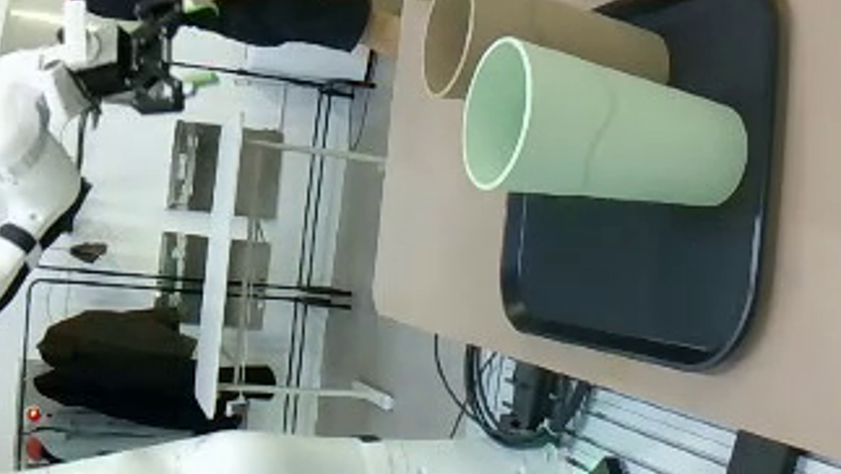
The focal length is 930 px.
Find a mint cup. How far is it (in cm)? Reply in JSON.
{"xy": [574, 126], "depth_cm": 48.6}
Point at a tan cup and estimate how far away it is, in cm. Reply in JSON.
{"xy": [475, 9], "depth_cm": 55.6}
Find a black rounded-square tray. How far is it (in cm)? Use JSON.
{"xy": [654, 282], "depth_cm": 62.8}
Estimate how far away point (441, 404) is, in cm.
318.9
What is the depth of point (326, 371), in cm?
452.2
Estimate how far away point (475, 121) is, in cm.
55.6
